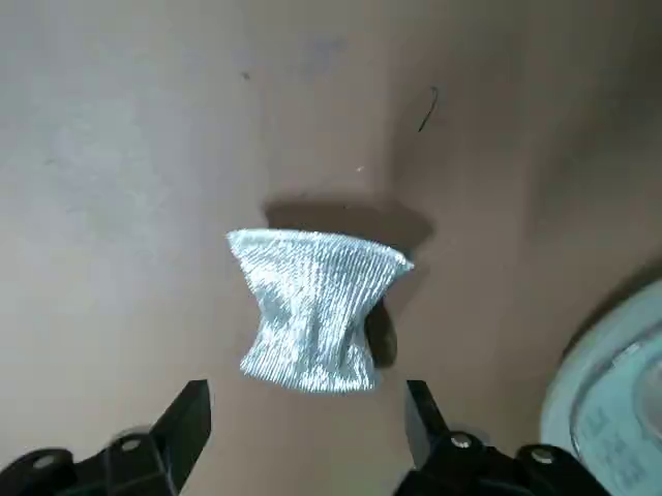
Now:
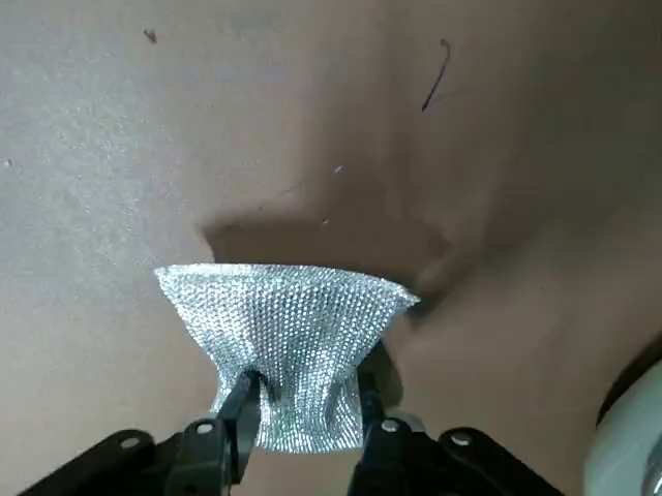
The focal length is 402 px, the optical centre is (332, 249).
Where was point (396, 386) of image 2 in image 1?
[393, 347]
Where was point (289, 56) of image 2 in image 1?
[332, 93]
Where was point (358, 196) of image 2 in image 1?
[371, 190]
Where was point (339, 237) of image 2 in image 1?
[356, 219]
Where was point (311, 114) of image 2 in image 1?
[343, 131]
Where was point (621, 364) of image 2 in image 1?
[567, 335]
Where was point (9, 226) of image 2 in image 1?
[125, 199]
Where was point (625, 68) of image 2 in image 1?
[548, 112]
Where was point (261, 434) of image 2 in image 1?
[288, 370]
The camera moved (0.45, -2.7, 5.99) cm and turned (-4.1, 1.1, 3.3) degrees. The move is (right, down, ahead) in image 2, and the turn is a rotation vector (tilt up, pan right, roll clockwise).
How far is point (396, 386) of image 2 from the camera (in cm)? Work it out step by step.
Same point in image 1: (393, 347)
Lens distortion: small
Corrected for the turn = (393, 347) rotated by (4.1, -1.1, -3.3) degrees = (389, 313)
Parallax in y = 313 - 386 = -73 px
Pixels from centre = 313 - 249 = 64 px
Depth = (focal length * move down - pixels from centre * move ahead) / parallax = (402 * (-2.7) - 64 * 5.99) / (-73) = (-1085.4 - 383.36) / (-73) = -1468.76 / (-73) = 20.1 cm
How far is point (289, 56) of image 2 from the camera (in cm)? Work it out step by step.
Same point in image 1: (332, 93)
Lens distortion: small
Corrected for the turn = (332, 93) rotated by (4.1, -1.1, -3.3) degrees = (314, 59)
Parallax in x = 314 - 289 = 25 px
Pixels from centre = 314 - 332 = -18 px
Depth = (focal length * move right - pixels from centre * move ahead) / parallax = (402 * 0.45 - (-18) * 5.99) / 25 = (180.9 - (-107.82)) / 25 = 288.72 / 25 = 11.5 cm
